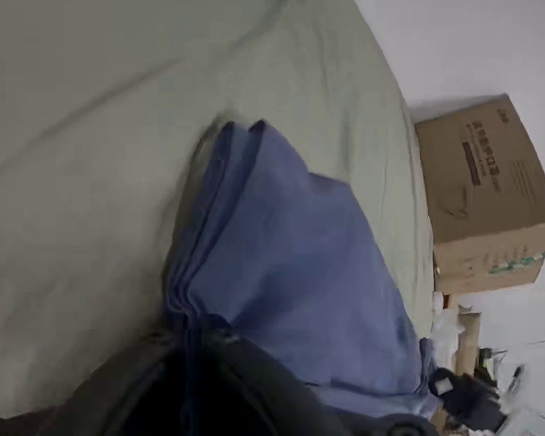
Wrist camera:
In this picture, how far from the camera is point (122, 370)? [cm] Round it. Return JSON.
=> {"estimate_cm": 7}
What is the distance between the camera and point (400, 56)? [cm] Round it. Return JSON.
=> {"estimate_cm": 100}
Distance of point (122, 370) relative to point (245, 390)? [cm] Round it. Return JSON.
=> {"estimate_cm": 3}
Depth to point (434, 246), please. [cm] Round it. Return JSON.
=> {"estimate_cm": 96}
Please report how much more distance separates the camera from point (414, 112) than from point (418, 181). [cm] Round it. Return JSON.
=> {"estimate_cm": 37}
Looking at this photo, what's the depth of point (245, 390)? [cm] Round it. Return JSON.
=> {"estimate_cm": 7}
Point (423, 135): less than 60 centimeters from camera? Return JSON.
=> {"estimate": false}
